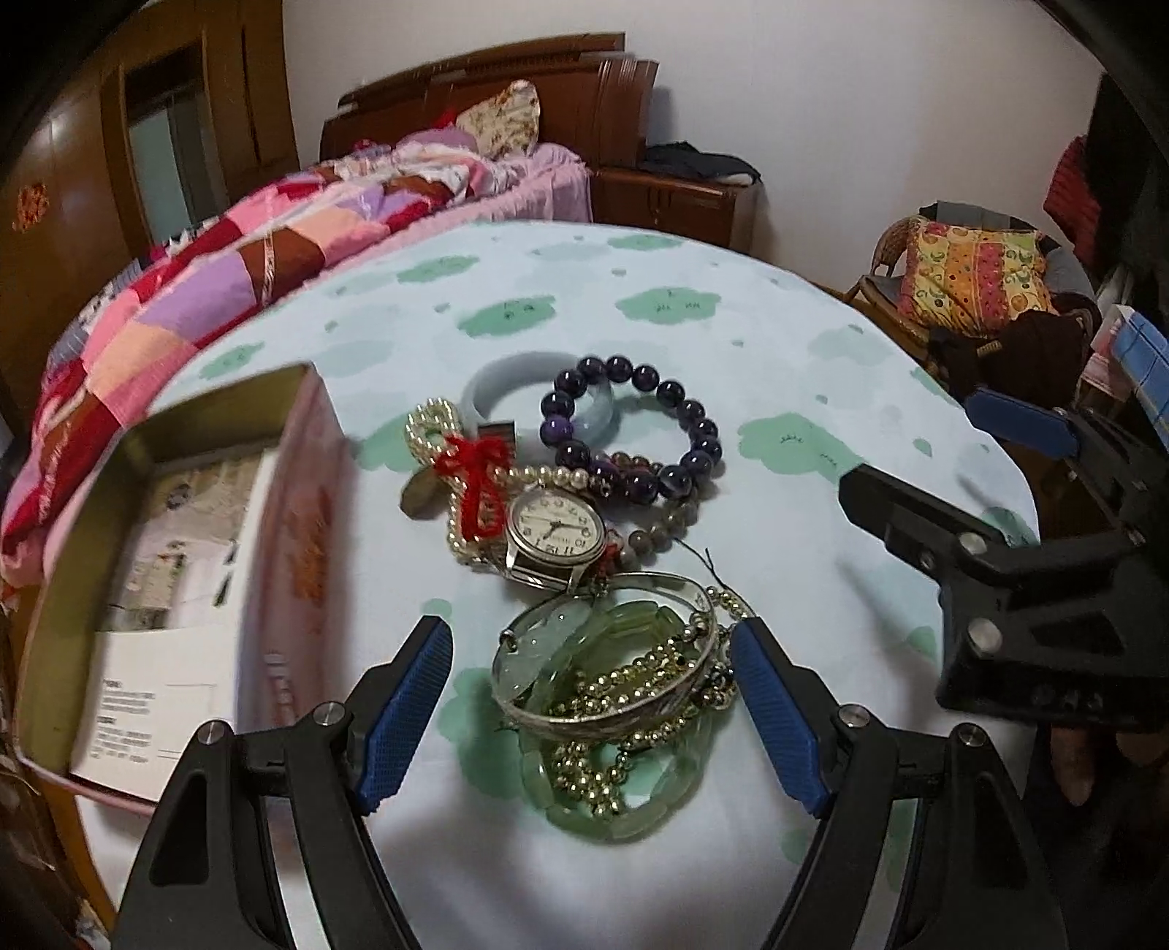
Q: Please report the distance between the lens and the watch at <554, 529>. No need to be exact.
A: About 149 mm.
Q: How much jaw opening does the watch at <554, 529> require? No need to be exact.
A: About 32 mm.
